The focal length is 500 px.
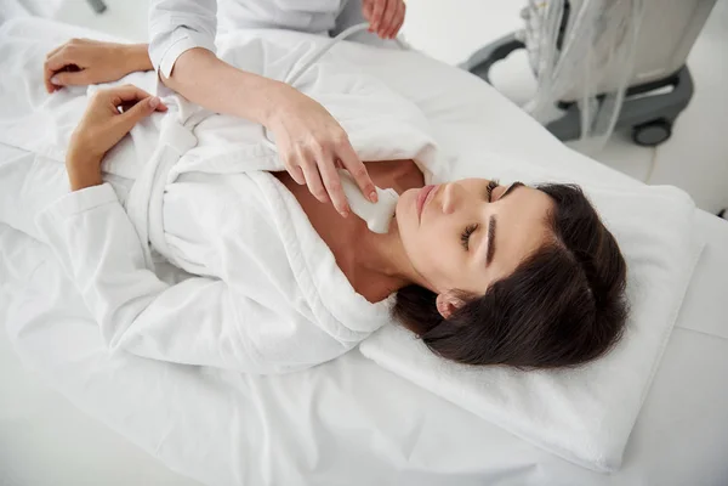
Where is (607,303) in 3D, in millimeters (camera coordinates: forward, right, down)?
(713, 346, 85)

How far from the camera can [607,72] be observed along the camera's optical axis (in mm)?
1224

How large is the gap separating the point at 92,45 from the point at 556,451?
1.13 m

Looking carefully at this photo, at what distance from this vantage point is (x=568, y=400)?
2.25ft

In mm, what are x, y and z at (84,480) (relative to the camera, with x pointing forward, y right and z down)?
(812, -453, 384)

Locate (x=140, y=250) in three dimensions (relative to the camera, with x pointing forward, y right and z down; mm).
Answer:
(891, -398, 14)

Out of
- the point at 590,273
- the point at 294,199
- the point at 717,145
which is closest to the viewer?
the point at 590,273

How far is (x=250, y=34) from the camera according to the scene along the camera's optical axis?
106cm

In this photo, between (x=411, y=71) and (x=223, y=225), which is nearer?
(x=223, y=225)

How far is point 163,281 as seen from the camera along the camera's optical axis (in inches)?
36.4

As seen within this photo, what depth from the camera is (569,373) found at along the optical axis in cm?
72

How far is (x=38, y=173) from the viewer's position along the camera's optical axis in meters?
0.96

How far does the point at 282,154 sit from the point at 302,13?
502 millimetres

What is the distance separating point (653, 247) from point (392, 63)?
663 millimetres

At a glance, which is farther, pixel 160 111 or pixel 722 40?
pixel 722 40

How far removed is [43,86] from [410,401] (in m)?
1.02

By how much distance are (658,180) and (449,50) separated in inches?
31.5

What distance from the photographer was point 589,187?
35.3 inches

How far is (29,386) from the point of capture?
0.87 meters

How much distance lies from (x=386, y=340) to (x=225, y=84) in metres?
0.51

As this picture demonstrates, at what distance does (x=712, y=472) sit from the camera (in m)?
0.69

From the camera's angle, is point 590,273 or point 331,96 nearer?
point 590,273

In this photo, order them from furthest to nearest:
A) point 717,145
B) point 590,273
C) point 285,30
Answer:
point 717,145 → point 285,30 → point 590,273
